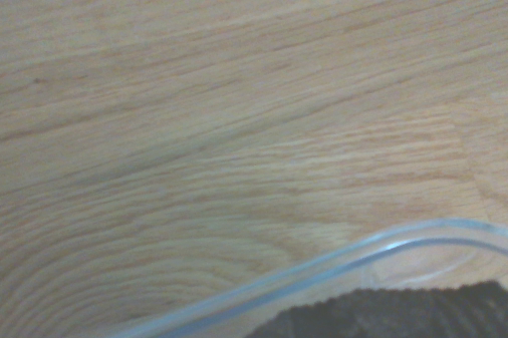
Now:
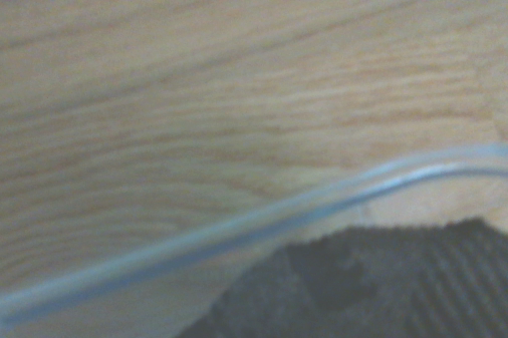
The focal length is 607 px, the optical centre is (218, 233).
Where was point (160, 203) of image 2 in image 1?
[198, 253]
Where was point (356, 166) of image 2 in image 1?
[361, 221]
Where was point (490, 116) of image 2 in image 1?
[473, 178]
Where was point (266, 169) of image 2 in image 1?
[286, 223]
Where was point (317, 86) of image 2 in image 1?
[328, 153]
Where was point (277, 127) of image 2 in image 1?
[295, 188]
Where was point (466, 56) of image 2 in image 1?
[453, 126]
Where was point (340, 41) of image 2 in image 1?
[347, 114]
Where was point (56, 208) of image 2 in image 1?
[114, 258]
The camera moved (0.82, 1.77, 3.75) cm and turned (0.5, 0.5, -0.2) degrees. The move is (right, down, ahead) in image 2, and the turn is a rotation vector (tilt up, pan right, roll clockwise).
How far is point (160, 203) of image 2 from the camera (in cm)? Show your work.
In image 1: (198, 253)
Lens distortion: small
Without the rotation = (198, 253) rotated by (-0.5, -0.5, 0.2) degrees = (193, 258)
Parallax in y = 258 - 203 = 55 px
Pixels from centre = 258 - 233 = 25 px
Depth = (focal length * move down - pixels from centre * move ahead) / parallax = (607 * 1.77 - 25 * 3.75) / 55 = (1074.39 - 93.75) / 55 = 980.64 / 55 = 17.8 cm
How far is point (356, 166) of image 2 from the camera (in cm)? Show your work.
In image 1: (361, 221)
Lens distortion: small
Without the rotation = (361, 221) rotated by (-0.5, -0.5, 0.2) degrees = (355, 227)
Parallax in y = 227 - 166 = 61 px
Pixels from centre = 227 - 233 = -6 px
Depth = (focal length * move down - pixels from centre * move ahead) / parallax = (607 * 1.77 - (-6) * 3.75) / 61 = (1074.39 - (-22.5)) / 61 = 1096.89 / 61 = 18.0 cm
